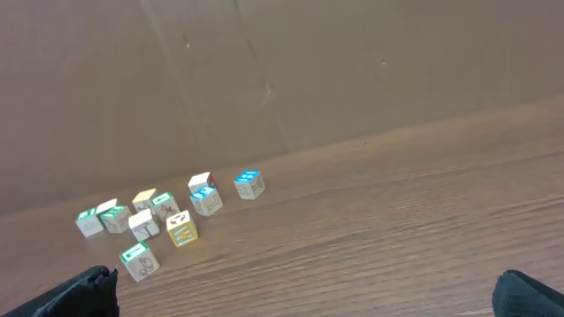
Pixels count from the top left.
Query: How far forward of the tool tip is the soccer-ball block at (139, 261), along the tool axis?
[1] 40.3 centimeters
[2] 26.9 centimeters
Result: [2]
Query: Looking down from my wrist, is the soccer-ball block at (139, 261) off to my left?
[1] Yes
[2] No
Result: [1]
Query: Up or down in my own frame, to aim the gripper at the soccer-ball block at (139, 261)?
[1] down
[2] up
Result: [1]
